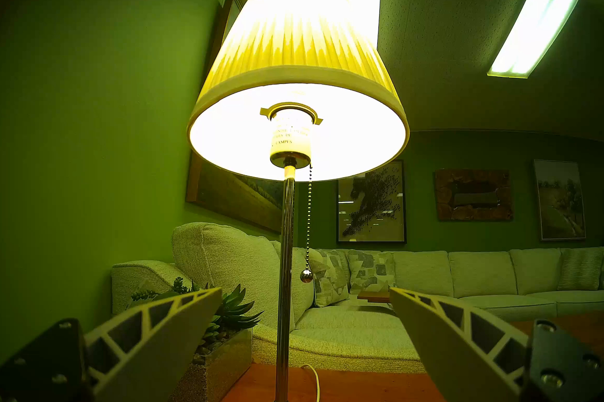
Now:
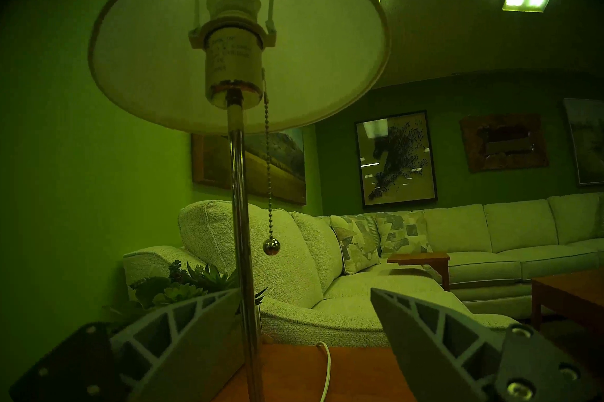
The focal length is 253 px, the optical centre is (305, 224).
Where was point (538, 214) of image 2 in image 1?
[499, 264]
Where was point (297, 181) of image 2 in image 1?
[278, 211]
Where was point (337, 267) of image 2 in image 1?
[309, 299]
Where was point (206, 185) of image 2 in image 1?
[197, 206]
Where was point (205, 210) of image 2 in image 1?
[201, 231]
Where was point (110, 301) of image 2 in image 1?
[94, 309]
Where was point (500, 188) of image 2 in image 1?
[465, 237]
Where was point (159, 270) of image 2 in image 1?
[151, 284]
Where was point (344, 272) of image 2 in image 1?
[314, 304]
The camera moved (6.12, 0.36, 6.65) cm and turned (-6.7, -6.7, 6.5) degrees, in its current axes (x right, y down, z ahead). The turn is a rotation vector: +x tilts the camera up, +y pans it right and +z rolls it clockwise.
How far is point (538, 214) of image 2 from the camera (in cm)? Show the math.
Same point in image 1: (499, 264)
Lens distortion: too large to triangulate
Estimated depth ≈ 201.6 cm
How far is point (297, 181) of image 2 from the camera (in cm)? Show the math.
Same point in image 1: (278, 211)
Lens distortion: small
Corrected for the turn = (278, 211) rotated by (6.7, 6.7, -6.5) degrees = (305, 183)
Disparity in x = 305 - 297 = 8 px, too small to triangulate
Estimated depth ≈ 212.0 cm
